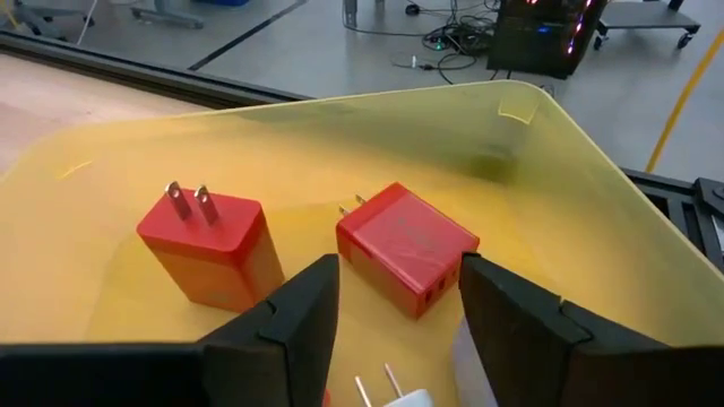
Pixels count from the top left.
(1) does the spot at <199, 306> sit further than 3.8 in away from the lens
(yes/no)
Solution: Yes.
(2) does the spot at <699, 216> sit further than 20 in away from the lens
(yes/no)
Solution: No.
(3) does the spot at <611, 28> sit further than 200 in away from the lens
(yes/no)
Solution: No.
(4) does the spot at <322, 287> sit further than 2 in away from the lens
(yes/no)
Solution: Yes.
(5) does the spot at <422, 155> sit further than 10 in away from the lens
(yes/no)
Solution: No.
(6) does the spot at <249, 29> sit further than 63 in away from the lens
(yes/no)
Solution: Yes.
